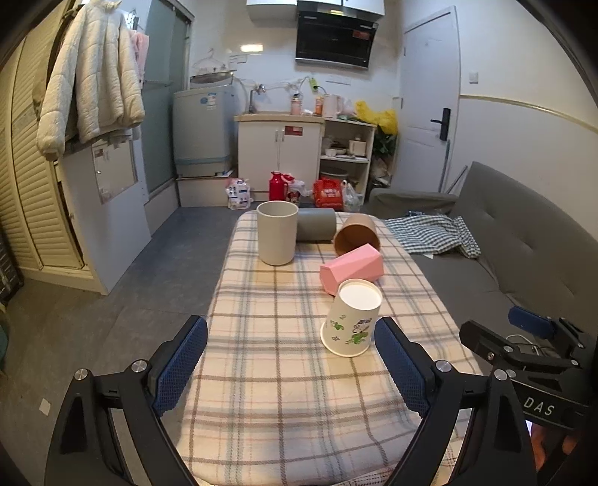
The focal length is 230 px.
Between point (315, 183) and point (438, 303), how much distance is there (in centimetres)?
174.3

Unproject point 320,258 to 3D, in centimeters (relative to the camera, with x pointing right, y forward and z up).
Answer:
(6.1, 45.5, -0.6)

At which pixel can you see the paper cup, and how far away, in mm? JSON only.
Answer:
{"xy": [351, 317], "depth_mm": 242}

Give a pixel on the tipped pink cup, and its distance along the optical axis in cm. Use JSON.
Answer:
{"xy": [351, 267], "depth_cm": 34.8}

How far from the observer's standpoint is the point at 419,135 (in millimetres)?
1521

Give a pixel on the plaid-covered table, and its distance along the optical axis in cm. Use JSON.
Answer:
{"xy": [269, 393], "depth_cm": 22.5}

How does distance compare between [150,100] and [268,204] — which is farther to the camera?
[150,100]

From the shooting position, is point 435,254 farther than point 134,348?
Yes

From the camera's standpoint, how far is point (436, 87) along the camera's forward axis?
112.9cm

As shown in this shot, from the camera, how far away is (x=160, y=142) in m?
1.476

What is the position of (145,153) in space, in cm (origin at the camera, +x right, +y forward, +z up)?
(-104.5, 130.0, 73.6)

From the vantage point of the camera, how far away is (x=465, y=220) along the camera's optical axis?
96.3cm

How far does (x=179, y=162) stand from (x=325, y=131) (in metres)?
1.372

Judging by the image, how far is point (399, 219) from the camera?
41.74 inches

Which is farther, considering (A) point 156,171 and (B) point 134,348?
(A) point 156,171

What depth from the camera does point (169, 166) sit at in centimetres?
172.1

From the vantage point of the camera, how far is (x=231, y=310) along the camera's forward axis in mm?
327

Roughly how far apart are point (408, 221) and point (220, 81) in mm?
2031

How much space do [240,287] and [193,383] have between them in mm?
178

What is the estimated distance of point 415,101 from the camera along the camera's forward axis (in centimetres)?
148.0
